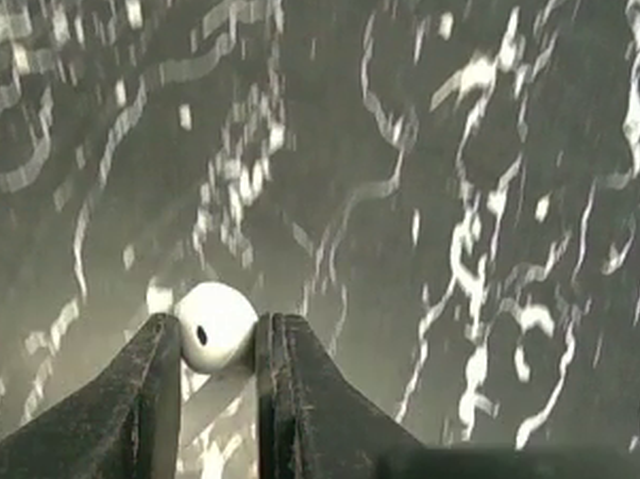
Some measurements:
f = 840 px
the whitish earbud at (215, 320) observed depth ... 5.7 in
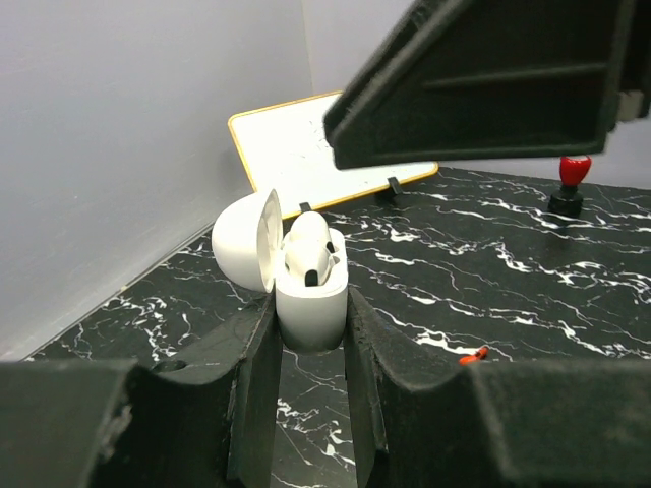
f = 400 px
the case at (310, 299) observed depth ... 4.0 in
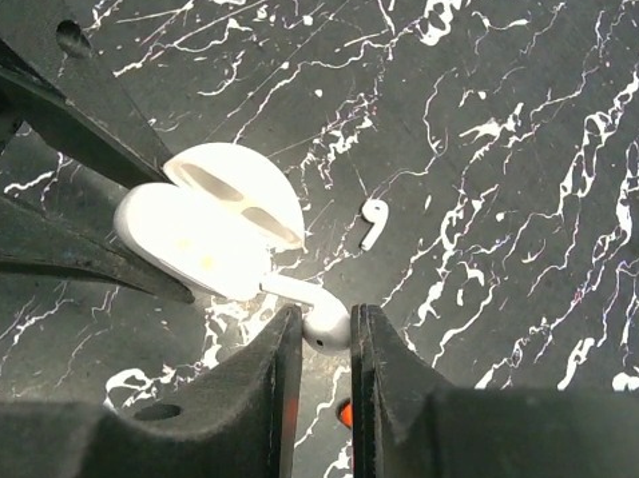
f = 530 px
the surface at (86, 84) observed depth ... 5.5 in
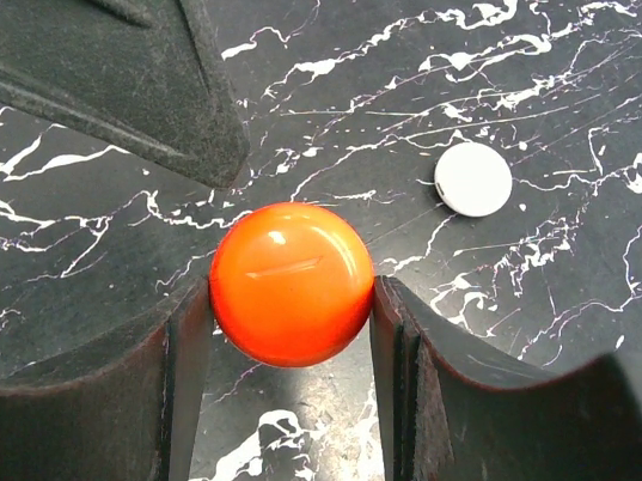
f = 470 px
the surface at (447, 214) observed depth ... 12.0 in
